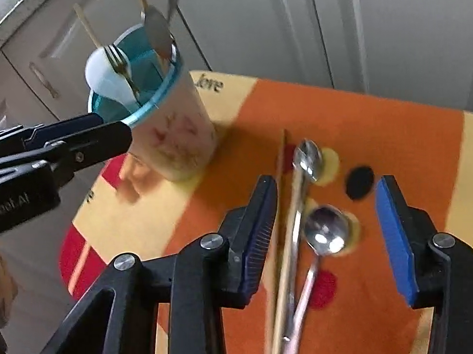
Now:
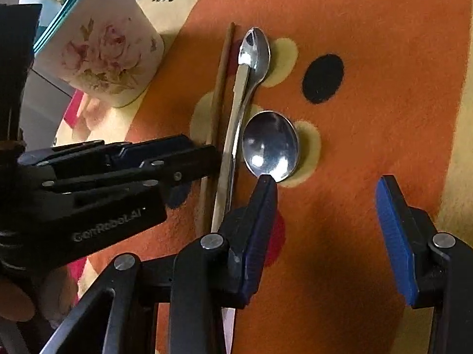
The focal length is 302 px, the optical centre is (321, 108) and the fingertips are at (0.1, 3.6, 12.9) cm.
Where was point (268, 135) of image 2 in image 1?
[323, 222]
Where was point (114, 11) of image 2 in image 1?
[191, 107]
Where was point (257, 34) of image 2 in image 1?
[311, 145]
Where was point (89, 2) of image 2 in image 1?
[174, 97]
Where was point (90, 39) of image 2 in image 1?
[171, 127]
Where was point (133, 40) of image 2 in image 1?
[201, 130]
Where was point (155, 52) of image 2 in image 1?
[213, 140]
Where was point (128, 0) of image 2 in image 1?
[197, 96]
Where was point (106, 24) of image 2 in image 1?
[184, 116]
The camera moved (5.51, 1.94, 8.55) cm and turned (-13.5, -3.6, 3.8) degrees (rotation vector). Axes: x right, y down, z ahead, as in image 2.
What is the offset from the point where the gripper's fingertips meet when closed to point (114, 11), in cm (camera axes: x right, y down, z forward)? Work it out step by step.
In image 1: (191, 107)
Lens distortion: too large to triangulate
Estimated depth ≈ 19.5 cm
Right of the camera ≈ -17.0 cm
Down from the camera ≈ -7.9 cm
From the fingertips = (right, down, depth) - fingertips = (-17.0, -7.9, 19.5) - (0.1, 3.6, 12.9) = (-17.1, -11.5, 6.6) cm
If I closed now, would that point be between the fingertips? no
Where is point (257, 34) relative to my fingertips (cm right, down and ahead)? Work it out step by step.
In image 1: (311, 145)
Lens distortion: small
Without the rotation = (311, 145) rotated by (13.5, 3.6, -3.8) degrees = (330, 73)
Shift in x = 330 - 257 = 73 px
Pixels from centre = 330 - 321 = 9 px
Depth = (focal length × move right - pixels from centre × move ahead) / shift = (302 × 5.51 - 9 × 8.55) / 73 = (1664.02 - 76.95) / 73 = 1587.07 / 73 = 21.7 cm
Right of the camera ≈ -4.8 cm
Down from the camera ≈ -5.5 cm
From the fingertips = (right, down, depth) - fingertips = (-4.8, -5.5, 21.7) - (0.1, 3.6, 12.9) = (-4.9, -9.1, 8.8) cm
If I closed now, would that point be between the fingertips? no
